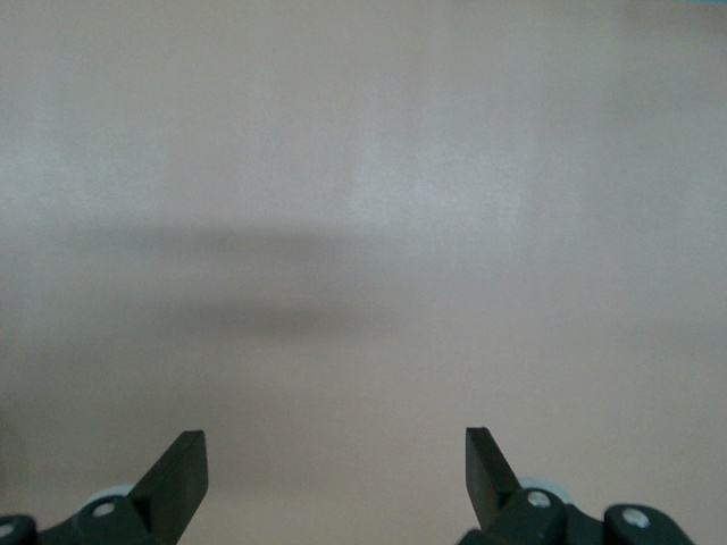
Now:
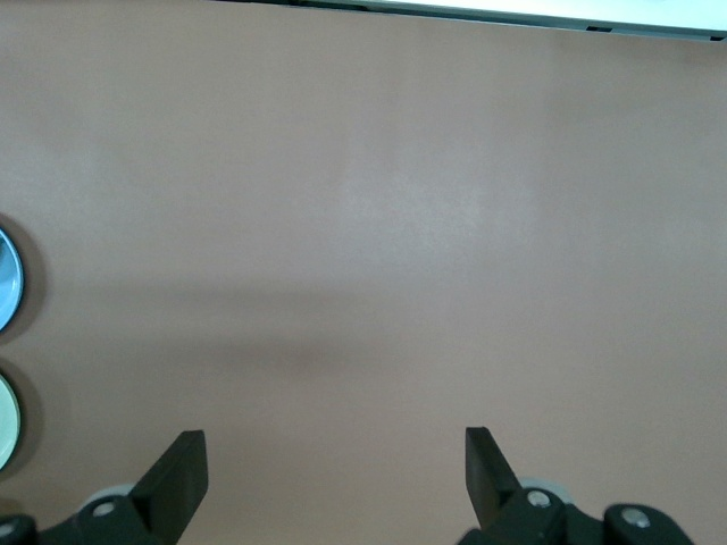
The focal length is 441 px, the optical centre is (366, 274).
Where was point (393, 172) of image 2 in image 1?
[415, 176]
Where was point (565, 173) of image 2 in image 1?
[626, 178]
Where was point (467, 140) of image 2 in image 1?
[507, 136]
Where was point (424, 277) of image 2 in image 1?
[450, 305]
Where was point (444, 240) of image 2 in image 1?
[476, 260]
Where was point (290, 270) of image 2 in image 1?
[287, 296]
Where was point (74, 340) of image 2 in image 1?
[29, 377]
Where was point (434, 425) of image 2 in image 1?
[457, 474]
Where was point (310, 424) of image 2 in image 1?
[313, 473]
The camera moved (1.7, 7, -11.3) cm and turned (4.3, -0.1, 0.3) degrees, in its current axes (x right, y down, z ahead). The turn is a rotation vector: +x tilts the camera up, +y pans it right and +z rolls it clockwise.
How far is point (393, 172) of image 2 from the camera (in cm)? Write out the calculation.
In image 1: (415, 176)
Lens distortion: small
Without the rotation = (415, 176) rotated by (-4.3, 0.1, -0.3) degrees = (415, 210)
Shift in y = 210 − 172 = 38 px
Pixels from centre = 210 − 274 = -64 px
Depth = (focal length × move down − pixels from centre × move ahead) ÷ shift = (441 × 7 − (-64) × (-11.3)) ÷ 38 = (3087 − 723.2) ÷ 38 = 2363.8 ÷ 38 = 62.2 cm
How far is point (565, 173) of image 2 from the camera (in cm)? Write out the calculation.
In image 1: (626, 178)
Lens distortion: small
Without the rotation = (626, 178) rotated by (-4.3, 0.1, -0.3) degrees = (623, 211)
Shift in x = 623 − 565 = 58 px
Pixels from centre = 623 − 366 = 257 px
Depth = (focal length × move right − pixels from centre × move ahead) ÷ shift = (441 × 1.7 − 257 × (-11.3)) ÷ 58 = (749.7 − (-2904.1)) ÷ 58 = 3653.8 ÷ 58 = 63.0 cm
